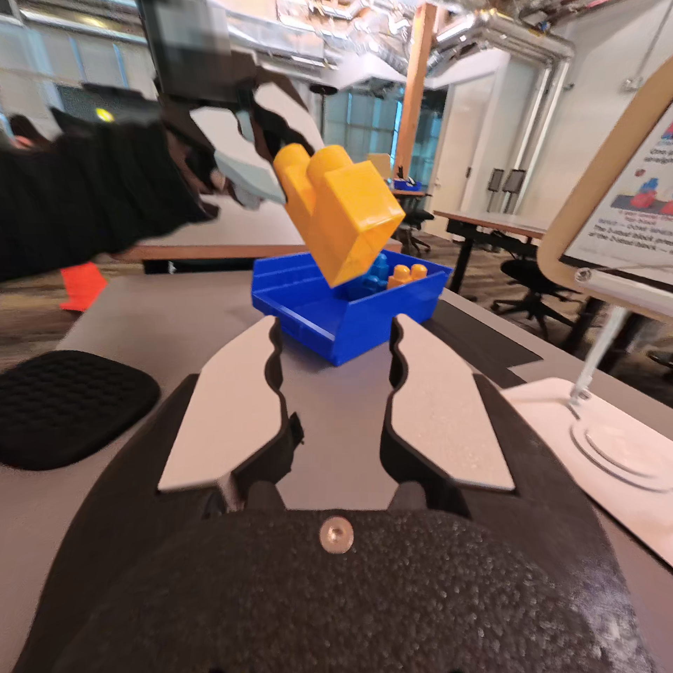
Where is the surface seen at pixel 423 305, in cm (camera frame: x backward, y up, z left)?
(-50.1, 5.5, -15.5)

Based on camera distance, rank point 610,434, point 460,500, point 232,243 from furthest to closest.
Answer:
1. point 232,243
2. point 610,434
3. point 460,500

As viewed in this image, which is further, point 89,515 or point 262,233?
point 262,233

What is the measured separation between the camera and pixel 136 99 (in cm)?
419.8

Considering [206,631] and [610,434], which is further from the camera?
[610,434]

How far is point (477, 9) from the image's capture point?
126.89 inches

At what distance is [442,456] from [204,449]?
2.24 inches

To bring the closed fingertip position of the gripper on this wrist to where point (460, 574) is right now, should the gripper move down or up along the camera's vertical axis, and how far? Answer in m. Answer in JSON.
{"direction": "down", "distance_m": 0.046}

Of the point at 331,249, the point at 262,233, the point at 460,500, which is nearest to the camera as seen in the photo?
the point at 460,500

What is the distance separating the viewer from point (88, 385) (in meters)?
0.305

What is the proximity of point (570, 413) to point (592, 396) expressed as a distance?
0.212 feet

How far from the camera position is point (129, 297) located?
54.0 centimetres

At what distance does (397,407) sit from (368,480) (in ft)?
0.676

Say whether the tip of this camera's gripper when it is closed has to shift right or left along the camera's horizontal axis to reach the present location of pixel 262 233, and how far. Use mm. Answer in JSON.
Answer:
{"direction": "left", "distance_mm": 218}

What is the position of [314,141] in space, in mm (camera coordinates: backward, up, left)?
(-200, 139, 16)

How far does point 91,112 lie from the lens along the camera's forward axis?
4.031 metres

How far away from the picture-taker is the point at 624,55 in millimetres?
3257

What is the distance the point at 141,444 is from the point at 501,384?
43.0 cm

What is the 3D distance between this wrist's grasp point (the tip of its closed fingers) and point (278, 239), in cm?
70.7

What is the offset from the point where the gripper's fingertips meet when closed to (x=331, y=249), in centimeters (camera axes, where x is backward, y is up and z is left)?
(-3.1, 4.5, 0.3)

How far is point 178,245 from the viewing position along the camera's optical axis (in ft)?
2.123

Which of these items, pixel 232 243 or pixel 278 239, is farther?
pixel 278 239

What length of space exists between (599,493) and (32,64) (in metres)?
7.487

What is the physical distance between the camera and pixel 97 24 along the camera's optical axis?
13.505 ft

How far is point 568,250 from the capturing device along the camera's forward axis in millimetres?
306

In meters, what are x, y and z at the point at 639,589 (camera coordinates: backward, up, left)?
(-0.199, -0.178, -0.213)

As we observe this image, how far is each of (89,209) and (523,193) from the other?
567.3 centimetres
